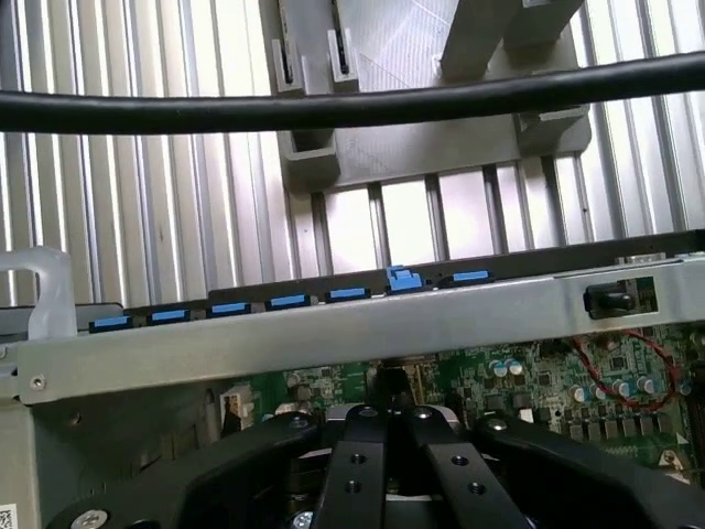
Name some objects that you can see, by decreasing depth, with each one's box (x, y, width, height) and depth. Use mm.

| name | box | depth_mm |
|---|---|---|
| green circuit board | [238, 326, 467, 153] | 262 |
| red wire | [573, 330, 106, 81] | 259 |
| silver metal server chassis | [3, 255, 702, 149] | 118 |

